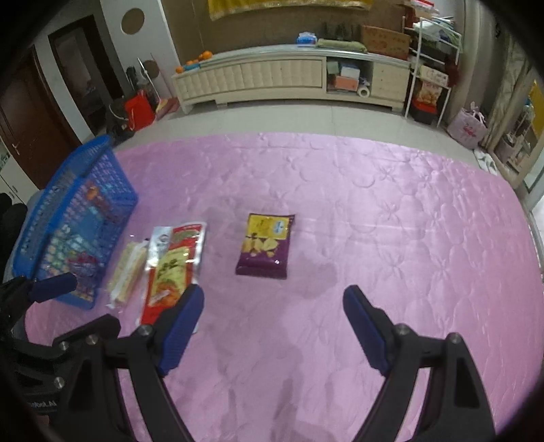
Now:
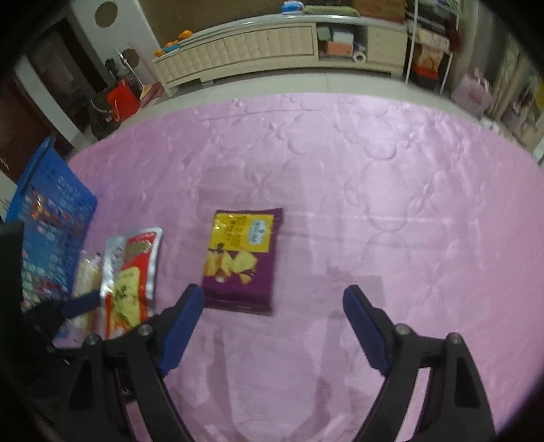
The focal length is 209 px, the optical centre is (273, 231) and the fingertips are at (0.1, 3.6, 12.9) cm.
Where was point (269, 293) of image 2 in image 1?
[285, 264]
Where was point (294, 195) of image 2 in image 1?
[303, 207]
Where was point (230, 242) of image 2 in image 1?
[261, 232]
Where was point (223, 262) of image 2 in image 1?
[256, 244]
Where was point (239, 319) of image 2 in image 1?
[263, 282]
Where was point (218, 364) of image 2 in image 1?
[246, 314]
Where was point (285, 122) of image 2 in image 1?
[298, 157]
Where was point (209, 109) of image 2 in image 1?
[239, 139]
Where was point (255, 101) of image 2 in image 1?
[275, 137]
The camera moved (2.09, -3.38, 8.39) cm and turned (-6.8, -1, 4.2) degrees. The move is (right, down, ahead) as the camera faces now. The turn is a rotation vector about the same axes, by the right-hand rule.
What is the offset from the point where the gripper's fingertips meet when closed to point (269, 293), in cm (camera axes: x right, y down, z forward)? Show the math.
Same point in image 1: (285, 264)
Lens distortion: small
Without the rotation = (285, 264) rotated by (6.8, 1, -4.2) degrees = (290, 238)
Parallax in y = 238 - 293 = -55 px
Pixels from centre = 238 - 231 = 7 px
Depth = (focal length · move down - pixels from centre · move ahead) / parallax = (209 · (-3.38) - 7 · 8.39) / (-55) = (-706.42 - 58.73) / (-55) = -765.15 / (-55) = 13.9 cm
Right of the camera = (x - centre x) · depth / focal length = (269 - 273) · 13.9 / 209 = -0.3 cm
Down from the camera = (y - centre y) · depth / focal length = (293 - 231) · 13.9 / 209 = 4.1 cm
Offset = (right, down, depth) - fingertips = (-0.3, 4.1, 13.9) - (0.1, 3.6, 12.9) = (-0.4, 0.5, 1.0) cm
Between the fingers? maybe
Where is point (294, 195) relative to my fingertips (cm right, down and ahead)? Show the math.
Same point in image 1: (303, 207)
Lens distortion: small
Without the rotation = (303, 207) rotated by (6.8, 1, -4.2) degrees = (305, 179)
Parallax in y = 179 - 195 = -16 px
Pixels from centre = 179 - 231 = -52 px
Depth = (focal length · move down - pixels from centre · move ahead) / parallax = (209 · (-3.38) - (-52) · 8.39) / (-16) = (-706.42 - (-436.28)) / (-16) = -270.14 / (-16) = 16.9 cm
Right of the camera = (x - centre x) · depth / focal length = (294 - 273) · 16.9 / 209 = 1.7 cm
Down from the camera = (y - centre y) · depth / focal length = (195 - 231) · 16.9 / 209 = -2.9 cm
Offset = (right, down, depth) - fingertips = (1.7, -2.9, 16.9) - (0.1, 3.6, 12.9) = (1.6, -6.5, 4.0) cm
Between the fingers? no
